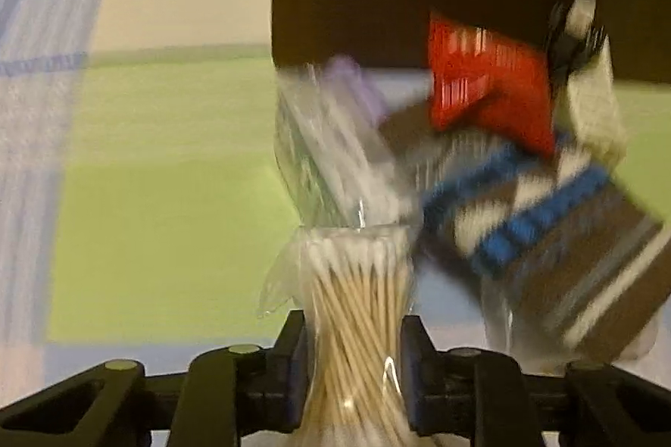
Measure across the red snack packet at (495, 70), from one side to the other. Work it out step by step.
True span: about 4.3 cm
Edge pixels: (480, 131), (504, 36)
Span in pixels = sqrt((504 - 480)^2 + (131 - 36)^2) = 98 px
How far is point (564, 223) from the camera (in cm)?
21.7
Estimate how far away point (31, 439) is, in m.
0.063
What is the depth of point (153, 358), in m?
0.222
